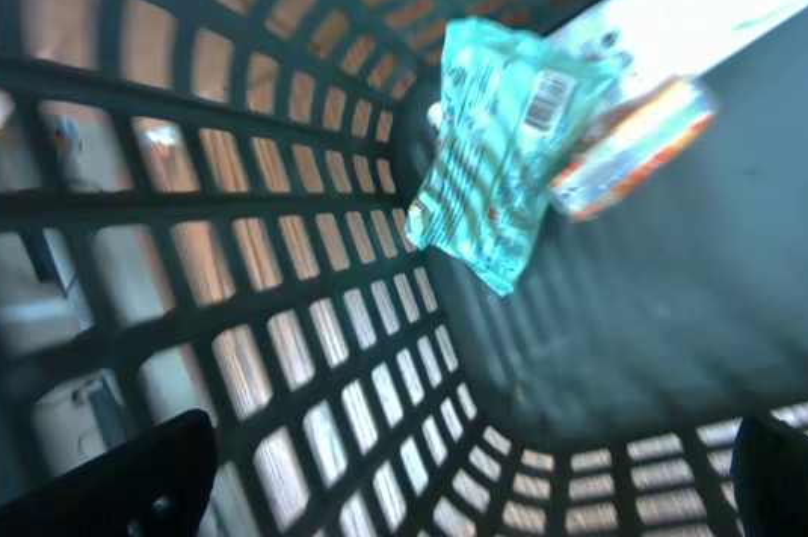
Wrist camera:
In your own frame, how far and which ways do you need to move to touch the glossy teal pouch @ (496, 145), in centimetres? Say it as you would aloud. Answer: right: one centimetre; up: two centimetres; forward: sixteen centimetres
